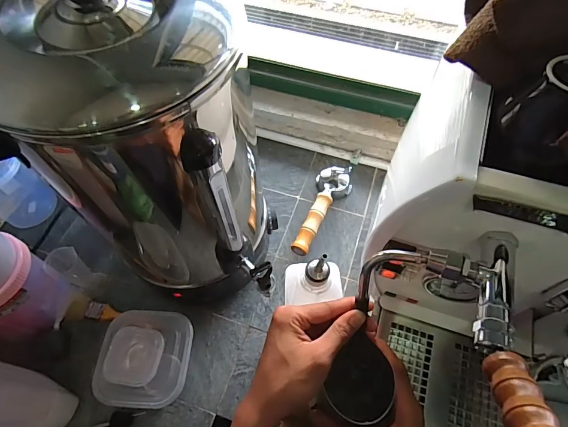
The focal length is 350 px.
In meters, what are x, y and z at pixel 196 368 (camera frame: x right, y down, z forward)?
(-0.153, 0.270, 0.619)

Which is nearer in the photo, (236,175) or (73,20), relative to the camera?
(73,20)

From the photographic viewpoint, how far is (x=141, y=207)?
43.4 centimetres

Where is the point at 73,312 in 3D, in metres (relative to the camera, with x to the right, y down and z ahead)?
(-0.387, 0.182, 0.652)

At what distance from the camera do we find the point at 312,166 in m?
0.834

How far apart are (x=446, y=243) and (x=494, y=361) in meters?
0.123

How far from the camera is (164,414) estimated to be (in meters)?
0.577

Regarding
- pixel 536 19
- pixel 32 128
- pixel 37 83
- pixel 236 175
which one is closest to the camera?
pixel 536 19

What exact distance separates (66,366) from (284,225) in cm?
46.9

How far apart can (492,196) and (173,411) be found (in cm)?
57.0

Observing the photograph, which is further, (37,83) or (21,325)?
(21,325)

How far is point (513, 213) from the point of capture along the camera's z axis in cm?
28.1

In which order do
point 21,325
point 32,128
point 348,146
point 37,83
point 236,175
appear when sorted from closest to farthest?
point 32,128 < point 37,83 < point 236,175 < point 21,325 < point 348,146

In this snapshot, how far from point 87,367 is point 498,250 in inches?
25.51

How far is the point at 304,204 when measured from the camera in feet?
2.575

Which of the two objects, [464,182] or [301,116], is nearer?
[464,182]

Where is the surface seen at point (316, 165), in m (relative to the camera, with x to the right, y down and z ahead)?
(0.076, -0.112, 0.836)

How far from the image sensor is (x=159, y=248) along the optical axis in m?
0.537

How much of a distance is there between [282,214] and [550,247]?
50.3 cm

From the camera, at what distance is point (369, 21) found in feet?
8.436

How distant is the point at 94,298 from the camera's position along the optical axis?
0.670 meters

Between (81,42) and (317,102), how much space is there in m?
0.587

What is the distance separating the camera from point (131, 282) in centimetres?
70.2
